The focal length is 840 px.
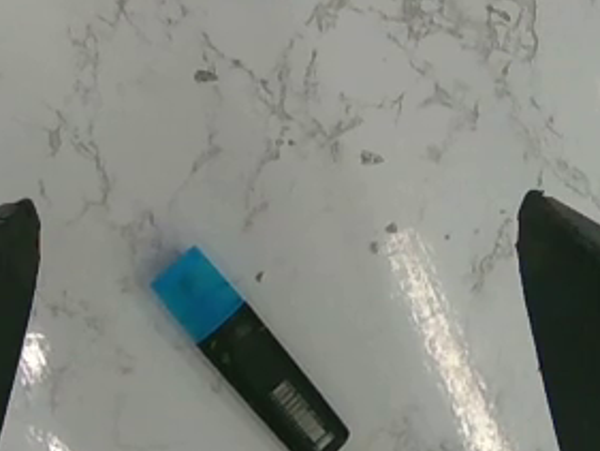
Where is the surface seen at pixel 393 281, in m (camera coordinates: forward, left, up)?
(0.390, -0.043, -0.024)

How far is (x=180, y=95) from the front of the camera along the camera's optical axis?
37.6 cm

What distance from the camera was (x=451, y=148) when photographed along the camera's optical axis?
40.1cm

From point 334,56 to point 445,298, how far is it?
4.86 inches

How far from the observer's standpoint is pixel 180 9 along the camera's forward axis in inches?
14.92

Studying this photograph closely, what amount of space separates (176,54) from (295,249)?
4.08 inches

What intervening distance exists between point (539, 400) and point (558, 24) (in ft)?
0.602

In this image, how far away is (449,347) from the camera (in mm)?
393

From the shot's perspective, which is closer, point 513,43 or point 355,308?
point 355,308

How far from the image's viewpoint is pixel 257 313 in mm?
367

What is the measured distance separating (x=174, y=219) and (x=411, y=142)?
11.7 cm

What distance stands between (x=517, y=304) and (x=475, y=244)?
1.34 inches

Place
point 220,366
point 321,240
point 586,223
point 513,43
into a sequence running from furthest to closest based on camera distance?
point 513,43
point 321,240
point 220,366
point 586,223

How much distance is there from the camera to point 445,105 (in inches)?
15.83

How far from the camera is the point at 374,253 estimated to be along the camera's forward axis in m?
0.389

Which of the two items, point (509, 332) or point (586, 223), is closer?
point (586, 223)

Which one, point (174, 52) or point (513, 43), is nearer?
point (174, 52)

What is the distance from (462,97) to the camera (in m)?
0.404

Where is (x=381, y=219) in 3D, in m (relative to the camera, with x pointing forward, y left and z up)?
(0.391, -0.037, 0.004)

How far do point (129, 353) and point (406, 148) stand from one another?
156mm

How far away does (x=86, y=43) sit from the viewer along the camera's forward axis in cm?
36.9

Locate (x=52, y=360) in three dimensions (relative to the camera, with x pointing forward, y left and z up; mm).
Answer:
(357, 103, -55)

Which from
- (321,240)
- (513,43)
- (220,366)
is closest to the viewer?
(220,366)
